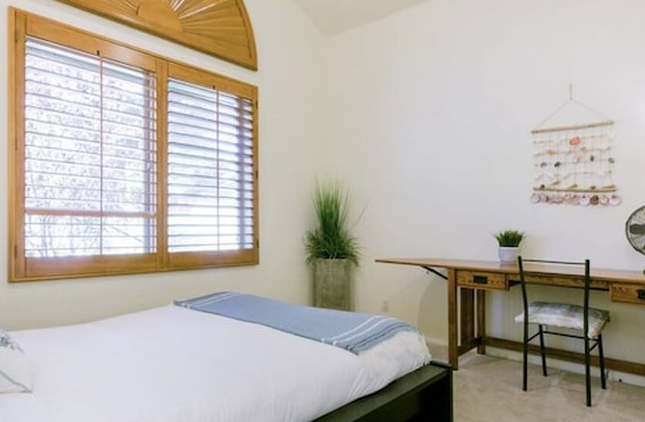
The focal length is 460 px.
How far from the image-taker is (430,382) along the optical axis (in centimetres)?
211

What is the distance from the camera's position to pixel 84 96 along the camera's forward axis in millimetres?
2970

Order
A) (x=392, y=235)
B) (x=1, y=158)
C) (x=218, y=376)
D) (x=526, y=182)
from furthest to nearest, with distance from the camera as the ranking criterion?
(x=392, y=235)
(x=526, y=182)
(x=1, y=158)
(x=218, y=376)

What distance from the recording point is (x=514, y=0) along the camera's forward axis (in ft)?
11.5

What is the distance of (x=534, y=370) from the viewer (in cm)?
323

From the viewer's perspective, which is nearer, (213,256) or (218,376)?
(218,376)

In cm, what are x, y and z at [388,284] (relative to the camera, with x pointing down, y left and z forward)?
(68, -61, 428)

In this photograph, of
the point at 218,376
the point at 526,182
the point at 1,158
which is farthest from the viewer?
the point at 526,182

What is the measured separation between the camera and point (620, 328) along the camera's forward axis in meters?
3.07

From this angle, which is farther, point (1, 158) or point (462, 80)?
point (462, 80)

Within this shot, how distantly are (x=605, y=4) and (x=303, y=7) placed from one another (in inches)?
103

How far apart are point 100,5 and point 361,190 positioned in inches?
103

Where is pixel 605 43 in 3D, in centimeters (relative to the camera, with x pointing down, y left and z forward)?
(-115, -193, 309)

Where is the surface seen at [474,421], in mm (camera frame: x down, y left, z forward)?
(1091, -790, 2419)

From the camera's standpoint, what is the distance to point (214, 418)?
137 cm

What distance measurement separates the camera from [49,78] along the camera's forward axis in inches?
111

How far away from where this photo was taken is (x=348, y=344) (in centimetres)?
194

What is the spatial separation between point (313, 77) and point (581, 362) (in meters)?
3.38

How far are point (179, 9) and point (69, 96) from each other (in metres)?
1.13

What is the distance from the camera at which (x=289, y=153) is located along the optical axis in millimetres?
4390

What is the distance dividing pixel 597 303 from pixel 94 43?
3818 mm

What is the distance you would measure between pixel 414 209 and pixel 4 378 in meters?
3.26

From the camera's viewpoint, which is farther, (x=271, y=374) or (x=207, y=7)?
(x=207, y=7)
